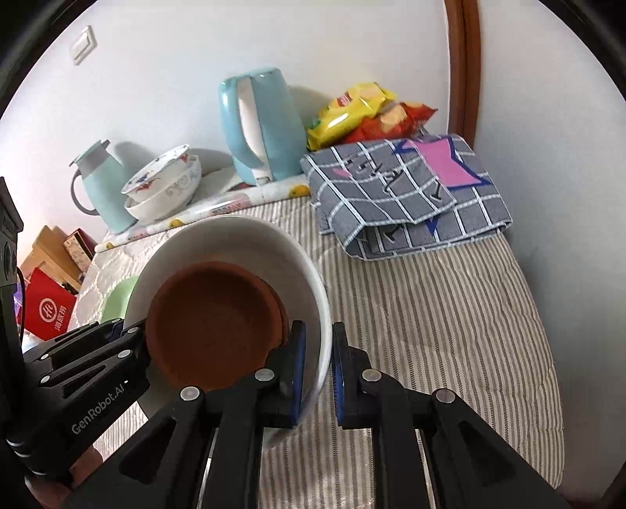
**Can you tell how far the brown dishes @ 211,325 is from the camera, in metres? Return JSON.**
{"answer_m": 0.114}

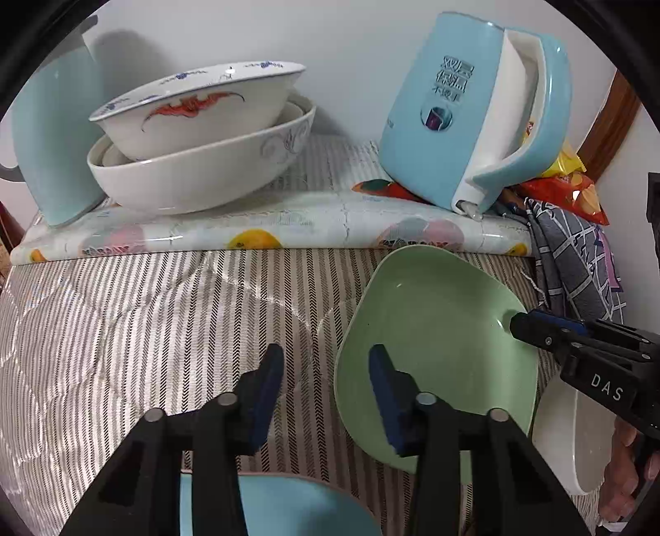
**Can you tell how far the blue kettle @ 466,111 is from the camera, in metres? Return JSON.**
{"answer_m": 0.141}

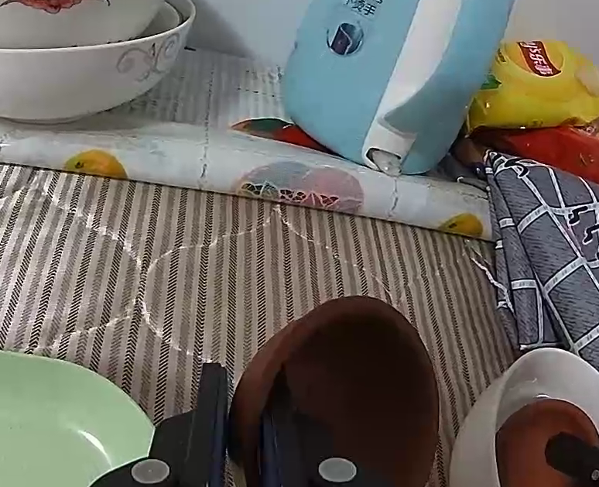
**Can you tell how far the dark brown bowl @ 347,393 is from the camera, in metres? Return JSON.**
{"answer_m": 0.131}

